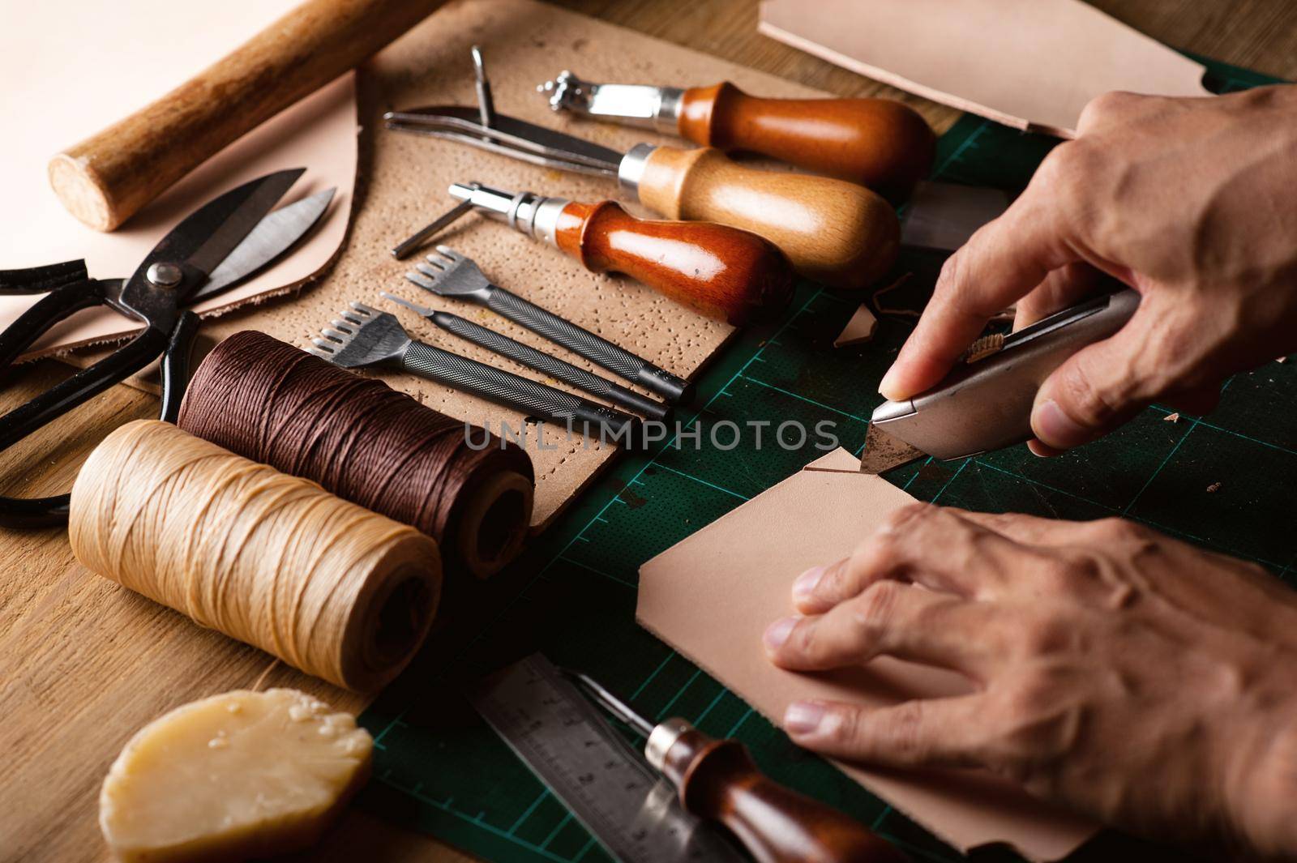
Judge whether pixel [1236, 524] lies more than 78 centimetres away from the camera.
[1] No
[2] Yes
[1] No
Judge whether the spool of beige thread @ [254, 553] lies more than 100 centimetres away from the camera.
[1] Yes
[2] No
[2] No
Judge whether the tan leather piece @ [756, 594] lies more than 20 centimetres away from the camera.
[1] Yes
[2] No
[1] Yes
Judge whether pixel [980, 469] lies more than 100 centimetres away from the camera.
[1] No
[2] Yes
[1] No
